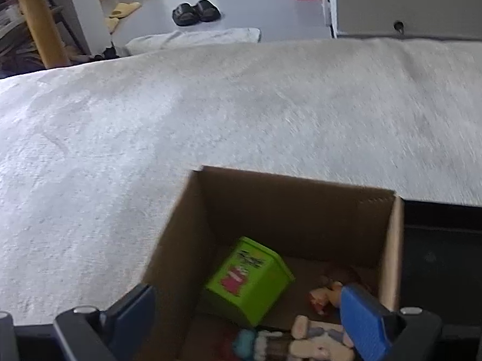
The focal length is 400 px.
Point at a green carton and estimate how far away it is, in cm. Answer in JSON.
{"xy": [252, 277], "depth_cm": 27.6}
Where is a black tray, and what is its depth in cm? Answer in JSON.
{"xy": [469, 262], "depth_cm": 31.6}
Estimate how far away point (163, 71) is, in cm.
66.4
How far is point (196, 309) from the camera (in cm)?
31.6
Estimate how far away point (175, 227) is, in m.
0.273
